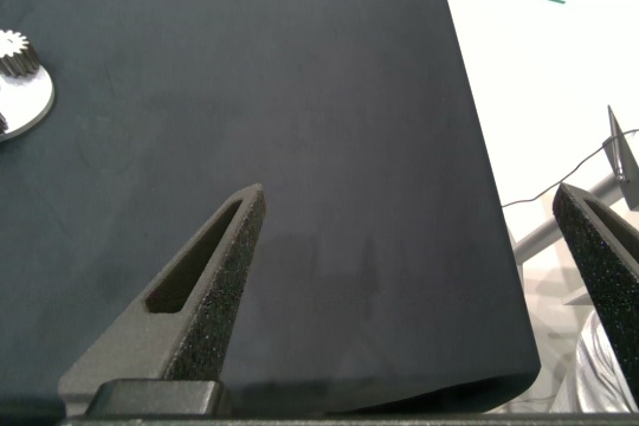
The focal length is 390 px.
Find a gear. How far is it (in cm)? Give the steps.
Position in the image: (15, 60)
Opposite edges: (15, 32), (15, 76)
Span in pixels = 76 - 32 = 44 px
Actual span ≈ 4.6 cm
Depth = focal length · actual span / span in pixels = 390 · 4.6 / 44 = 40.8 cm
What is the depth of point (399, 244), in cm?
43.7
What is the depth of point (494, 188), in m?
0.51
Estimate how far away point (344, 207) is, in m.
0.44
